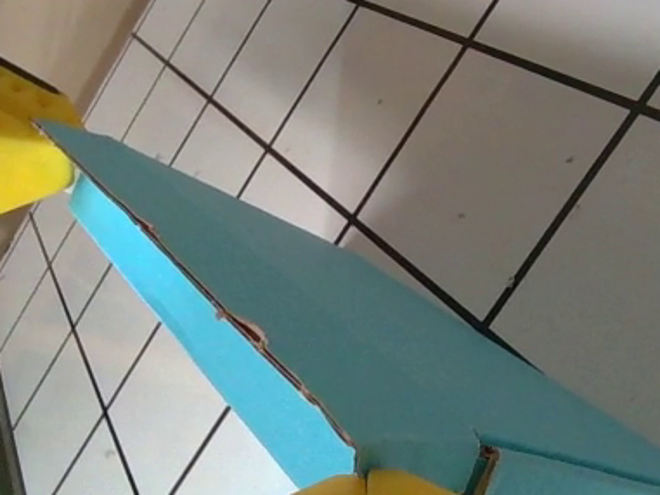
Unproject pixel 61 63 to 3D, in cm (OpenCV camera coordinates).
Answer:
(-27.8, -19.1, 71.9)

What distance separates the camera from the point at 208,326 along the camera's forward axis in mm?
152

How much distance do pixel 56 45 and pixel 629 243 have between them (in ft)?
2.114

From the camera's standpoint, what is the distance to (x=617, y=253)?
23.4cm

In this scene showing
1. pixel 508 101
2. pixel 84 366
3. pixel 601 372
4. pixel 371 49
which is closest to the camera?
pixel 601 372

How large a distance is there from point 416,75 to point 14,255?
0.489 meters

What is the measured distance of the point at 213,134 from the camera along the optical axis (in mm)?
467

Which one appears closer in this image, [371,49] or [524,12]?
[524,12]

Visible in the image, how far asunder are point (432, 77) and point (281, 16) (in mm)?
166

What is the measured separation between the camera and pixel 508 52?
303 millimetres

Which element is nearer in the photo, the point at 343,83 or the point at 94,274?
the point at 343,83

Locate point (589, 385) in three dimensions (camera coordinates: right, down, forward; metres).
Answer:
(0.087, 0.046, 0.225)

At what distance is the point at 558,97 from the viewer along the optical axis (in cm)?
27.5

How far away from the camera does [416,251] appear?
30.1 centimetres

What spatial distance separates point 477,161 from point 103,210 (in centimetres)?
15.9

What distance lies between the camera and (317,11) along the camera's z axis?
42.7 centimetres

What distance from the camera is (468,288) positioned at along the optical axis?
0.274m

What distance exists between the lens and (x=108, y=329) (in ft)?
1.574

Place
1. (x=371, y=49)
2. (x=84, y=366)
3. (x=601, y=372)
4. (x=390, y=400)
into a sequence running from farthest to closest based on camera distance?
1. (x=84, y=366)
2. (x=371, y=49)
3. (x=601, y=372)
4. (x=390, y=400)

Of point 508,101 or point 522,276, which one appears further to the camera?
point 508,101

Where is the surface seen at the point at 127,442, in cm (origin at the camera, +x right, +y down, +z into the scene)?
(-12.2, 11.8, 41.4)

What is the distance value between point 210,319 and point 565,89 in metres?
0.190

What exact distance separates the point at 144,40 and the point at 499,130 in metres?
0.425
